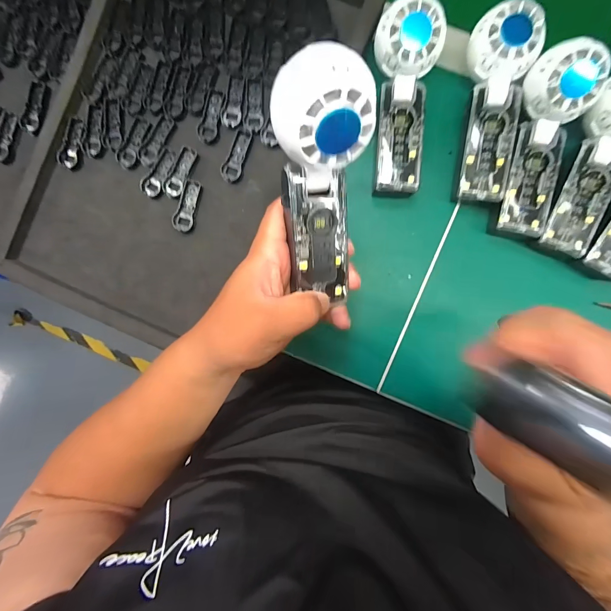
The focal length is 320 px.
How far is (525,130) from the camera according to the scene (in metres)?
0.316

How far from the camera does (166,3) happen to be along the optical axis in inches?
13.58

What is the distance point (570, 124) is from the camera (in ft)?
1.034

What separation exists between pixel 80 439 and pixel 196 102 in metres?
0.353

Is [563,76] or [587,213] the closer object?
[563,76]

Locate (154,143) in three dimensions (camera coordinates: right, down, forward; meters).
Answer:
(-0.162, -0.174, 0.349)

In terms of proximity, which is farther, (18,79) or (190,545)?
(18,79)

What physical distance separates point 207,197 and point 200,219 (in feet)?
0.085

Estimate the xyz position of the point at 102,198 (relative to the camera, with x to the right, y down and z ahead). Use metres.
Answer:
(-0.223, -0.118, 0.357)

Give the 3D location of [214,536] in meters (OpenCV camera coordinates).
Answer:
(-0.060, 0.152, 0.213)

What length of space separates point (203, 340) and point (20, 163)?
12.73 inches

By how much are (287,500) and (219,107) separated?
1.244 ft

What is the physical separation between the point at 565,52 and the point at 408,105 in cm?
13.1

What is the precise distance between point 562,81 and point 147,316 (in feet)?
1.528

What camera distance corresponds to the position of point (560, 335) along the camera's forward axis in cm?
17.8

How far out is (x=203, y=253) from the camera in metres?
0.358

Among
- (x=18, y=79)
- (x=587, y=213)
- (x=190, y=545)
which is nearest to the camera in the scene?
(x=190, y=545)

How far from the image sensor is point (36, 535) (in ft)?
0.779

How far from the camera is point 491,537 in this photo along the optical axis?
0.235m

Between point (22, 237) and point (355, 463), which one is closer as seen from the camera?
point (355, 463)

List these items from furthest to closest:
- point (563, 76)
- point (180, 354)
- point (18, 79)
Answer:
point (18, 79)
point (563, 76)
point (180, 354)

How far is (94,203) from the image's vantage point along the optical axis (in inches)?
14.15

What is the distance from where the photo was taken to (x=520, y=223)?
0.321 meters
